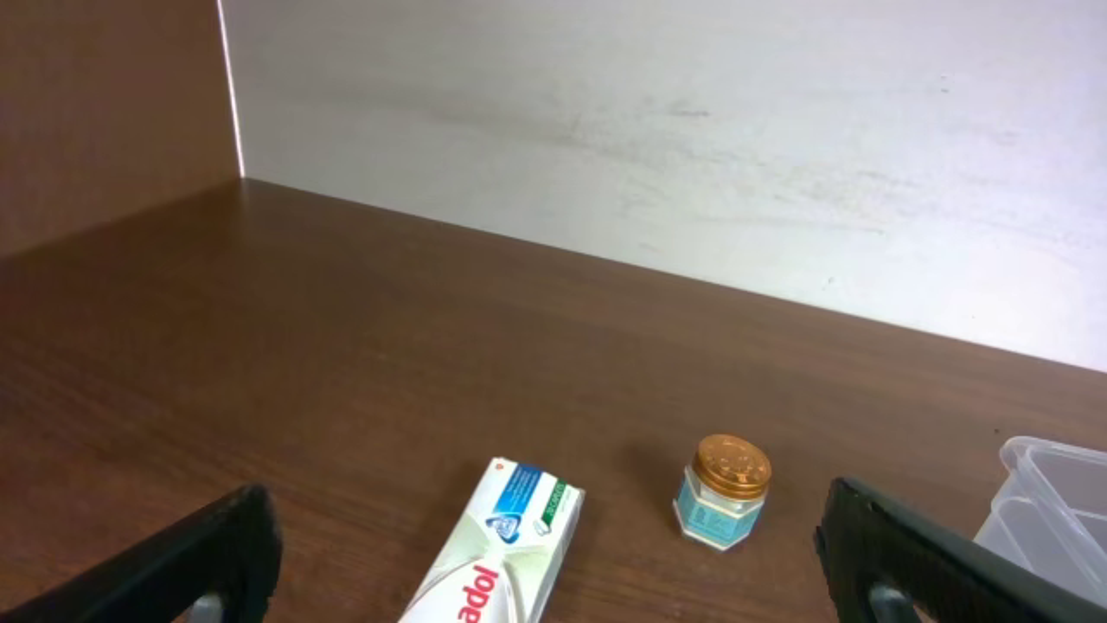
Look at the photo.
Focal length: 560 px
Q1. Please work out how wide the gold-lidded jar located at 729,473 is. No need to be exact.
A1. 4 cm

